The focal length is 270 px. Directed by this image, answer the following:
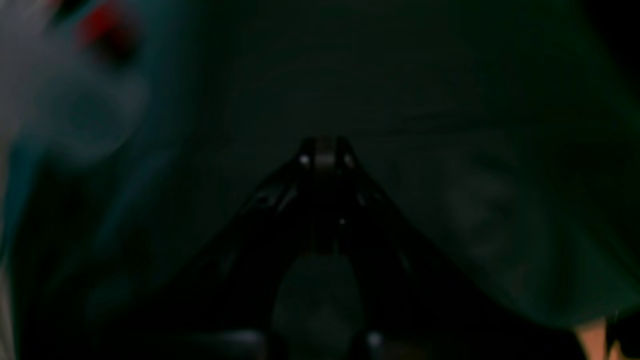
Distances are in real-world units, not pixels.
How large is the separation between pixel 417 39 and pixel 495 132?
111mm

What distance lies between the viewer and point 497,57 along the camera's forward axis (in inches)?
9.72

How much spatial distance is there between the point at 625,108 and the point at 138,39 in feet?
1.495

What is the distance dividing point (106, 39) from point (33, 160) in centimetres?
12.7

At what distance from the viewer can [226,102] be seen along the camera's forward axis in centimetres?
25.0

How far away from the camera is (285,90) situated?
0.822 ft

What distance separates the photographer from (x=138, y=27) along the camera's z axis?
0.885ft

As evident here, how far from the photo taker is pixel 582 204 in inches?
8.63

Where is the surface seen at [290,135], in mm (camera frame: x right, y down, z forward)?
(-31, -42, 242)

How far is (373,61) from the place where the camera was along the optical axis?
0.252 m

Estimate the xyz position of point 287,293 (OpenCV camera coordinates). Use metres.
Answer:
(-0.031, 0.089, 0.218)

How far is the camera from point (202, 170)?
0.781ft

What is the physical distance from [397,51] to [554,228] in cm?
20.1

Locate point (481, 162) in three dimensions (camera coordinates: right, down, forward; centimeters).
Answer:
(13.3, -1.7, 23.1)

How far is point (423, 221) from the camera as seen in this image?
0.224 m

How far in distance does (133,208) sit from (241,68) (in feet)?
0.518

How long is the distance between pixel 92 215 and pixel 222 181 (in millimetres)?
117

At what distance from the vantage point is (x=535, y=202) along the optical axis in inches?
8.75
